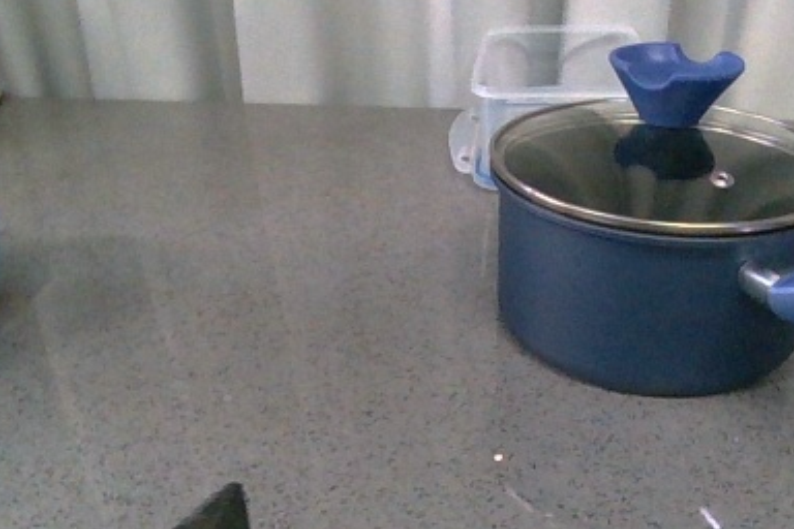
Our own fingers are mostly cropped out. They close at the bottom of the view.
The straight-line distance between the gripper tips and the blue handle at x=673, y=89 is 0.31m.
